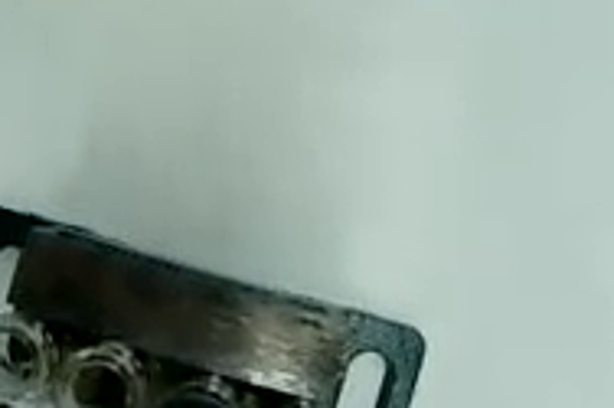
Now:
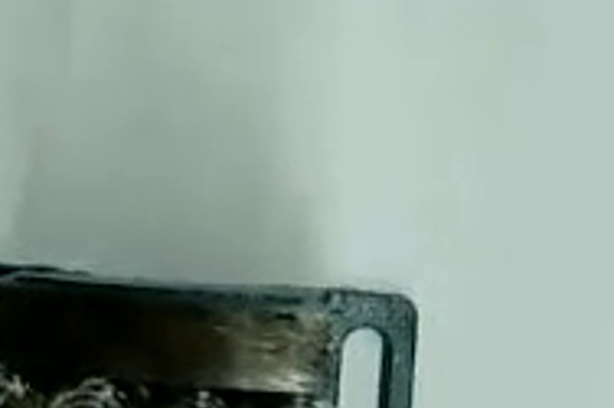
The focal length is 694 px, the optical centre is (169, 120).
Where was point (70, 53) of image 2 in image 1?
[132, 36]
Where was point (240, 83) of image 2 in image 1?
[284, 99]
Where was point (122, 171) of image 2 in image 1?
[158, 156]
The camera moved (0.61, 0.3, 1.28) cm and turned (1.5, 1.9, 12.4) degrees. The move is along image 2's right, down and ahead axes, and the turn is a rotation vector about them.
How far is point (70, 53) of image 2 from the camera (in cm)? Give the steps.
Match in image 1: (132, 36)
Lens distortion: small
Corrected for the turn = (132, 36) rotated by (-1.5, -1.9, -12.4) degrees = (94, 66)
Parallax in x = 94 − 70 = 24 px
Pixels from centre = 94 − 169 = -75 px
Depth = (focal length × move right − pixels from centre × move ahead) ÷ parallax = (694 × 0.61 − (-75) × 1.28) ÷ 24 = (423.34 − (-96)) ÷ 24 = 519.34 ÷ 24 = 21.6 cm
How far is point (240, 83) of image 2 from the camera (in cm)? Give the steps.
Match in image 1: (284, 99)
Lens distortion: small
Corrected for the turn = (284, 99) rotated by (-1.5, -1.9, -12.4) degrees = (255, 96)
Parallax in x = 255 − 240 = 15 px
Pixels from centre = 255 − 169 = 86 px
Depth = (focal length × move right − pixels from centre × move ahead) ÷ parallax = (694 × 0.61 − 86 × 1.28) ÷ 15 = (423.34 − 110.08) ÷ 15 = 313.26 ÷ 15 = 20.9 cm
